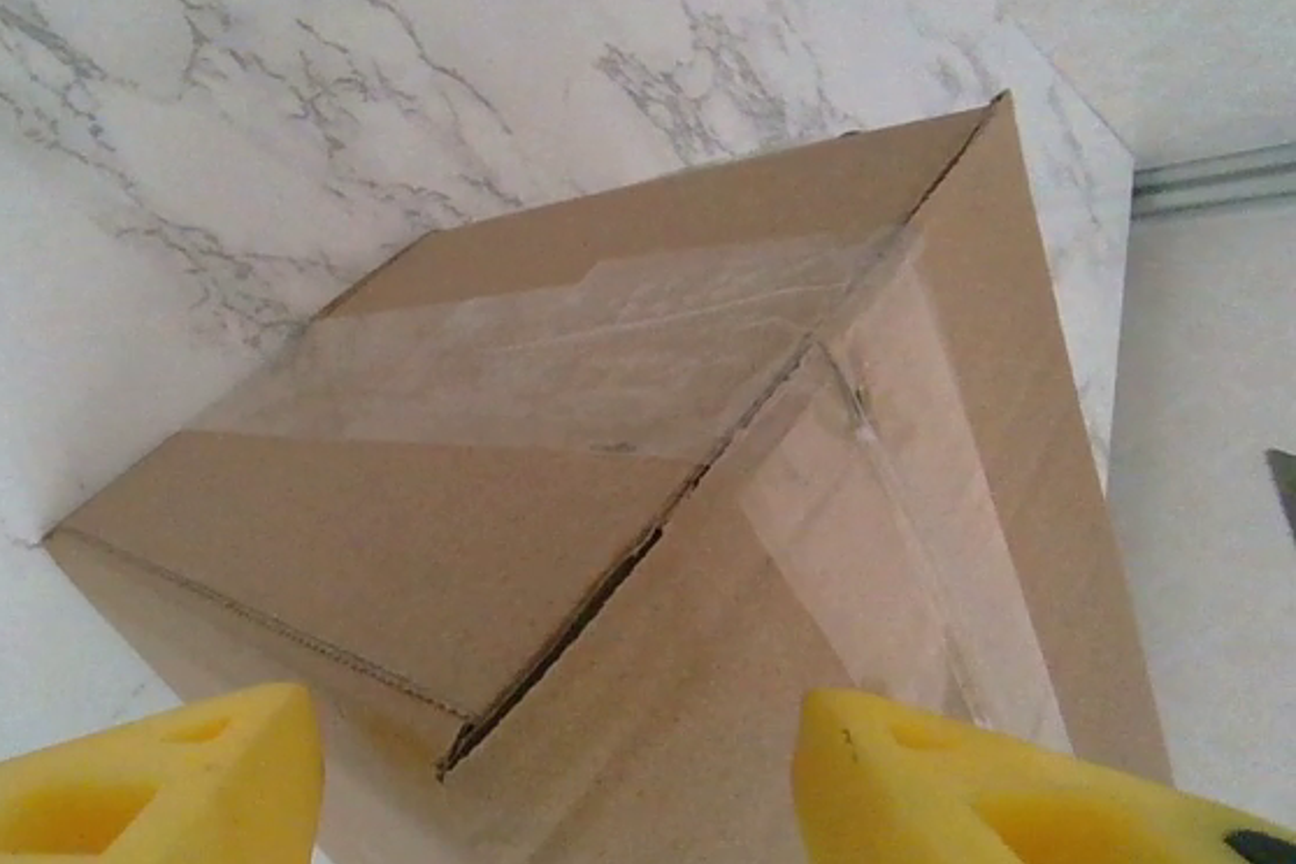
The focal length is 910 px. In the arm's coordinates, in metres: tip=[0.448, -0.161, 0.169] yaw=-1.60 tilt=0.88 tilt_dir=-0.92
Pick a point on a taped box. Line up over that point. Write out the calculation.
Taped box: at (637, 465)
Spot straight below the gripper: (558, 734)
Gap right in the picture ≈ 0.017 m
Gap up in the picture ≈ 0.028 m
Picture right, in the arm's axes = (cos(yaw), sin(yaw)) = (cos(-1.60), sin(-1.60)) = (-0.029, -1.000)
Picture up, in the arm's axes = (-sin(yaw), cos(yaw)) = (1.000, -0.029)
Move = gap right × picture right + gap up × picture up = 0.017 × (-0.029, -1.000) + 0.028 × (1.000, -0.029) = (0.028, -0.018) m
New position = tip + move = (0.448, -0.161) + (0.028, -0.018) = (0.476, -0.179) m
Length of the move = √(0.028² + (-0.018)²) = 0.033 m
Lined up before the move (within 0.02 m)? 0.033 ≥ 0.02, so no
